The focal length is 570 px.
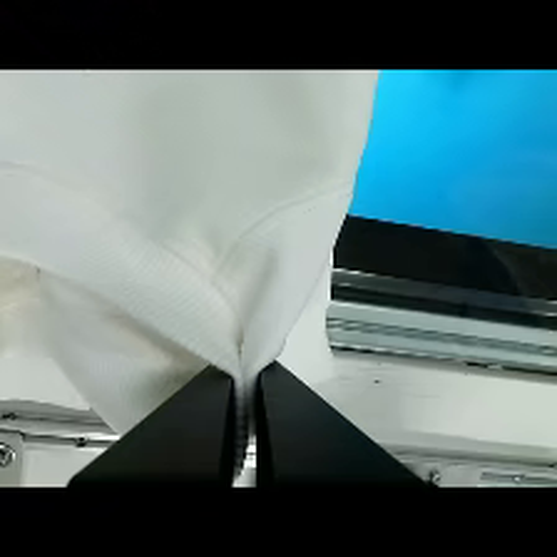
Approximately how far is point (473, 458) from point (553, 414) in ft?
0.25

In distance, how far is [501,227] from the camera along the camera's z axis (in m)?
0.42

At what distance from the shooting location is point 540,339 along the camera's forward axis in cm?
46.2

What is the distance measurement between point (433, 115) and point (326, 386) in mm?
219

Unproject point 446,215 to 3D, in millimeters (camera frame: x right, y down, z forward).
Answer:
(149, -68, 415)

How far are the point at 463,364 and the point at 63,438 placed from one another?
330mm

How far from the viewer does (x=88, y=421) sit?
452mm

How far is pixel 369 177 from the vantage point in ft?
1.31

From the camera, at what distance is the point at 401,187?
404 mm

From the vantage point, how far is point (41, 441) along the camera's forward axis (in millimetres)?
455

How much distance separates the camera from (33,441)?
0.46 meters

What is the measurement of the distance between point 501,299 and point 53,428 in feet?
1.20

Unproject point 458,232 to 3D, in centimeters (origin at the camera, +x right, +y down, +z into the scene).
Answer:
(16.0, -5.6, 42.1)

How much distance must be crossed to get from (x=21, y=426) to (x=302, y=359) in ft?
0.75

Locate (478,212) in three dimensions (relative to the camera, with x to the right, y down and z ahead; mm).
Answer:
(172, -70, 416)

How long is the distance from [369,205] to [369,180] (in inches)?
0.71

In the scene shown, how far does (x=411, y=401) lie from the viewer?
48.1 cm

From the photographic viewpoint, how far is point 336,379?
466 millimetres
